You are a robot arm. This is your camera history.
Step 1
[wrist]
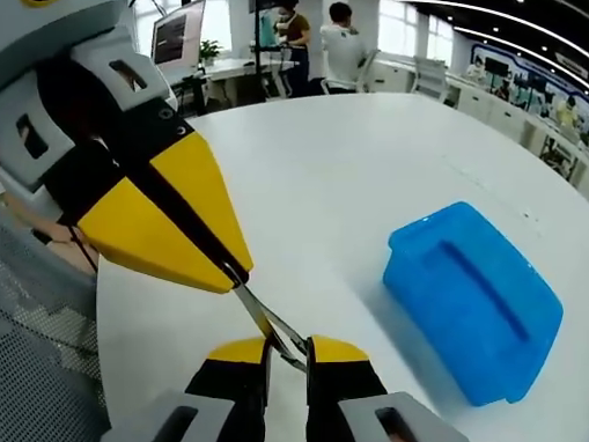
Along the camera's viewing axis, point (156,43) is 22.5 inches out.
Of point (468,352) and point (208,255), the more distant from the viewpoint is point (468,352).
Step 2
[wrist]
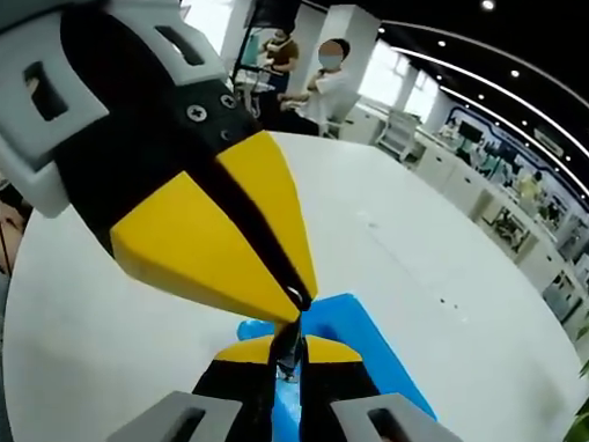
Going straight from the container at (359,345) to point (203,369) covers 5.8 inches.
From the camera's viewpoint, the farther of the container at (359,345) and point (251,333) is the container at (359,345).
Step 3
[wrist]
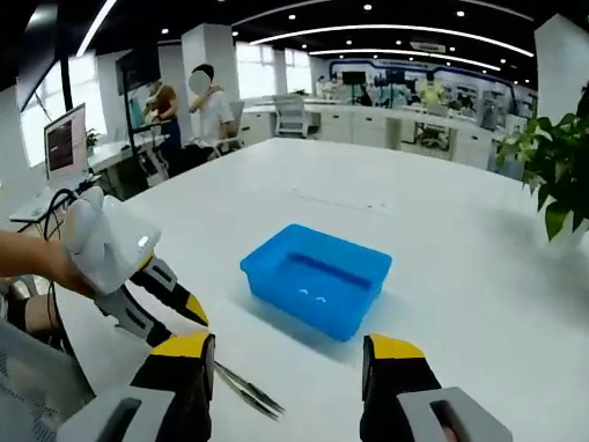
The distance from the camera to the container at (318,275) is 13.9 inches.
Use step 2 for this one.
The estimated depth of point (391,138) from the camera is 96.5 inches.
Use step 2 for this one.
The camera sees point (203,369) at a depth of 6.9 inches.
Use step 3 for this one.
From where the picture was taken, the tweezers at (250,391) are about 8.1 inches away.
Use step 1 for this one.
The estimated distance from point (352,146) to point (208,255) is 15.8 inches.
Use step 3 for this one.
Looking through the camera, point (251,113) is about 115.9 inches away.
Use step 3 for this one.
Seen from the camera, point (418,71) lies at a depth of 173.9 inches.
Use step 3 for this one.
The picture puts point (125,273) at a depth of 6.1 inches.
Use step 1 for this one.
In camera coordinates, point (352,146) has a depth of 16.5 inches.
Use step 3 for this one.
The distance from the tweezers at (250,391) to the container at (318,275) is 7.6 inches.
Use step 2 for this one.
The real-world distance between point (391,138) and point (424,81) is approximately 137.4 inches.
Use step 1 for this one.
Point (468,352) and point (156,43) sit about 40.1 inches from each other.
